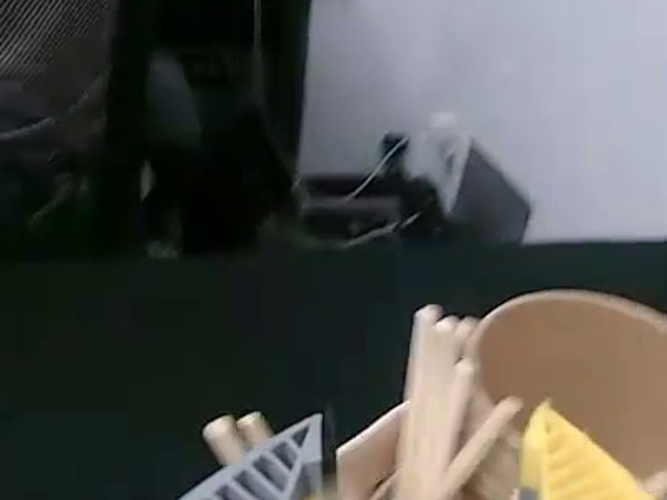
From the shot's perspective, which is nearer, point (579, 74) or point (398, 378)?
point (398, 378)

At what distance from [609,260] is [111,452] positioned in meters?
0.39

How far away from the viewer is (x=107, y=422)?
0.40 m

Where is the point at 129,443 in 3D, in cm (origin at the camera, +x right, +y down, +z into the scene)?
(-10.4, 10.0, 39.3)

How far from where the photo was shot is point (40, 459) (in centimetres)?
38.0

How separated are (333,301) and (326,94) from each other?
1.32 m

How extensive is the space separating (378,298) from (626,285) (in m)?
0.19

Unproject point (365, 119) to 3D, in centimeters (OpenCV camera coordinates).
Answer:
(7.5, -30.5, 180.0)

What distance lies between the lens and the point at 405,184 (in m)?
1.86

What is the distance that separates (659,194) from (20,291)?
3.151 ft

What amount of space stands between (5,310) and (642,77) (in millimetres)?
998

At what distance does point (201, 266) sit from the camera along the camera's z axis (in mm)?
514

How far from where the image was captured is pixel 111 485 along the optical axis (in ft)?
1.22

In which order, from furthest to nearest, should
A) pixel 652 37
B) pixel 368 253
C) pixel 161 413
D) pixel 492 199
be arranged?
pixel 492 199 → pixel 652 37 → pixel 368 253 → pixel 161 413

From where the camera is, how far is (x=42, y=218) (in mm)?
757

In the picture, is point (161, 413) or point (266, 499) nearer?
point (266, 499)

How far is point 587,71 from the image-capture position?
1255 millimetres

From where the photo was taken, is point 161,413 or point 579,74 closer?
point 161,413

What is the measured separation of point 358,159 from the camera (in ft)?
6.10

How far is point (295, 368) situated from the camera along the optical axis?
44.7 cm

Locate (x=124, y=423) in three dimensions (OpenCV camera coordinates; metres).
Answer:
(-0.109, 0.091, 0.402)

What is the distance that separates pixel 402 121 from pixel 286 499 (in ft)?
5.66

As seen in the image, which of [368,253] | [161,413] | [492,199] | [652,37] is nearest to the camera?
[161,413]
